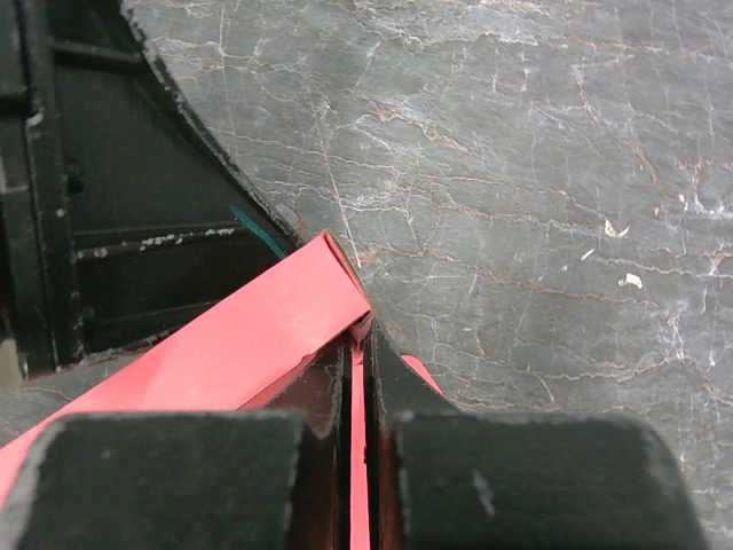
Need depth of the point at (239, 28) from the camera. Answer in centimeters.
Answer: 21.9 centimeters
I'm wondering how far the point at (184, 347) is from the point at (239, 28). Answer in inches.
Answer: 7.2 inches
